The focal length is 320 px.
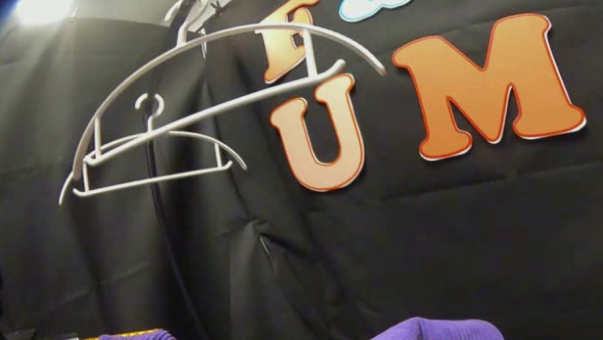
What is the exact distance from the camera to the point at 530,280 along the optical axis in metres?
0.538

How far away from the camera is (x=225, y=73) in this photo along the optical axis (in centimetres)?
116.1

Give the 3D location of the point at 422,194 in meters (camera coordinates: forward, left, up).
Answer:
(0.711, -0.290, -0.065)

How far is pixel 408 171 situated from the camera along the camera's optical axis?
2.389 ft

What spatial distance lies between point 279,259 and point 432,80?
81.6cm

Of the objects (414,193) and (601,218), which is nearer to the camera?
(601,218)

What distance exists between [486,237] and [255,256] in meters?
0.748

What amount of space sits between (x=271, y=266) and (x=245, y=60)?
82.9cm

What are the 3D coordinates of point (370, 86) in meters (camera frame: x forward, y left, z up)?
(0.773, -0.164, 0.246)

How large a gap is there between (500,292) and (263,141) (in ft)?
2.883

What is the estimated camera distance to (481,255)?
621 millimetres

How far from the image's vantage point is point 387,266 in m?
0.795

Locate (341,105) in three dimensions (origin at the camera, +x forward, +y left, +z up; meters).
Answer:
(0.828, -0.098, 0.197)

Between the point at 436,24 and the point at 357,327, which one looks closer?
the point at 436,24

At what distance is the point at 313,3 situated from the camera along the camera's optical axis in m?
0.895

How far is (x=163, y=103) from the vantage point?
1.057m

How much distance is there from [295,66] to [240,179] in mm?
494

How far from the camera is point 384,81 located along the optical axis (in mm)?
747

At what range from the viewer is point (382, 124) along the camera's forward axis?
76.0 cm

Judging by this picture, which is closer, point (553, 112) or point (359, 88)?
point (553, 112)

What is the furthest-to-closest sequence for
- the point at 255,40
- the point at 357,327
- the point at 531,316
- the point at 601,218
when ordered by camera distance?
1. the point at 255,40
2. the point at 357,327
3. the point at 531,316
4. the point at 601,218

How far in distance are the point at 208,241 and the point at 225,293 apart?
0.651 ft

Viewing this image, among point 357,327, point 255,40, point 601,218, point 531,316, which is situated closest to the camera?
point 601,218
